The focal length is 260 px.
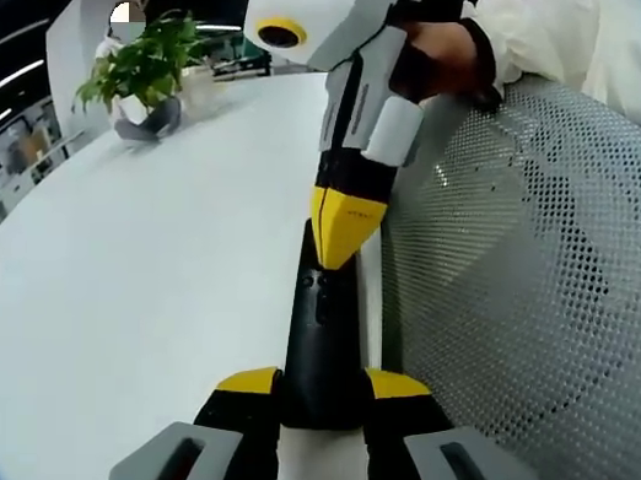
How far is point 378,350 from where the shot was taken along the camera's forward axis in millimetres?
134

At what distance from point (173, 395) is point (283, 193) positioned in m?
0.21

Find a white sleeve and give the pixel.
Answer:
[607,23]

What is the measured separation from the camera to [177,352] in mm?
132

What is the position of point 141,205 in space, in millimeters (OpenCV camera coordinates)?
(-220, -42, 262)

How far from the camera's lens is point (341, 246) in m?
0.13

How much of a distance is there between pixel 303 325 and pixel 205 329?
6.8 cm

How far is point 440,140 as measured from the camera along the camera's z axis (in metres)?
0.18

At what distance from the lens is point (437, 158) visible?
184 mm

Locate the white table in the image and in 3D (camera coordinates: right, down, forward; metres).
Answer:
(140, 292), at (-0.142, 0.042, 0.166)

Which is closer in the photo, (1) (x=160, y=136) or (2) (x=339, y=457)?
(2) (x=339, y=457)

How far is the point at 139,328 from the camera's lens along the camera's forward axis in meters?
0.14

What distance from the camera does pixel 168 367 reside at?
0.407 ft

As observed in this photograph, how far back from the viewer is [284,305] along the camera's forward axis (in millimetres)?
160

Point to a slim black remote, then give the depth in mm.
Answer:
[318,318], 129 mm

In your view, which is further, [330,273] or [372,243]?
[372,243]

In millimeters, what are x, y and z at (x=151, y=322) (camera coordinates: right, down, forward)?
(-118, 57, 147)

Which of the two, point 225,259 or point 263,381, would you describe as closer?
point 263,381

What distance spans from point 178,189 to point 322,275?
0.24 meters

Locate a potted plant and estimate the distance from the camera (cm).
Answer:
[145,71], 39.2 cm

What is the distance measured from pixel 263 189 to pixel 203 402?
0.690 feet
